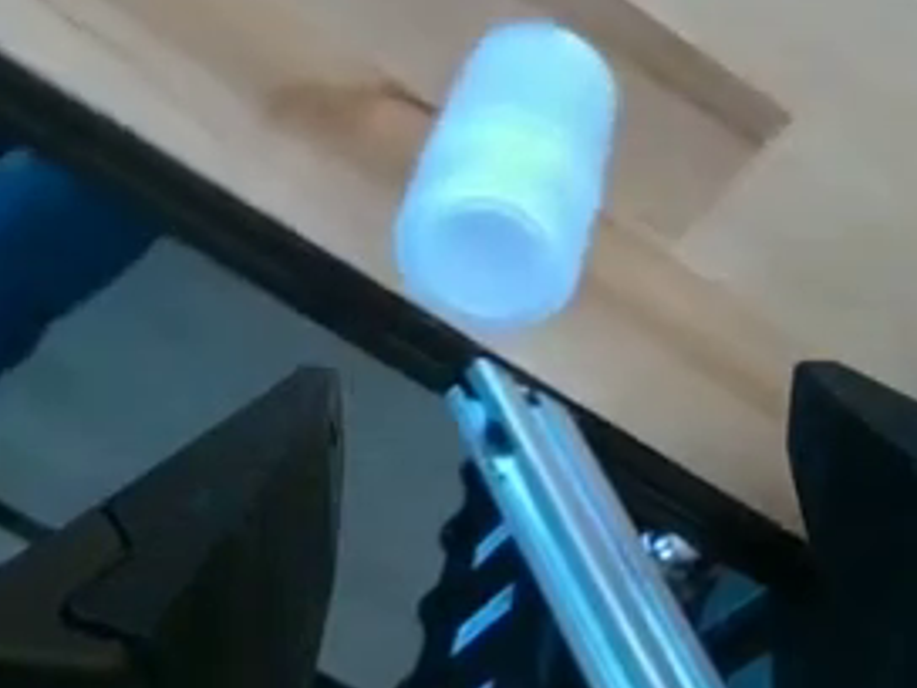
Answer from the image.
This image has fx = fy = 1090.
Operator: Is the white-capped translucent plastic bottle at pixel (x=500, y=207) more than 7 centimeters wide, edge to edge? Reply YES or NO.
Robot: NO
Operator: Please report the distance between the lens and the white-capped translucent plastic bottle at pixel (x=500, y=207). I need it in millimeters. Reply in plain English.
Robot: From where the picture was taken, the white-capped translucent plastic bottle at pixel (x=500, y=207) is about 173 millimeters away.
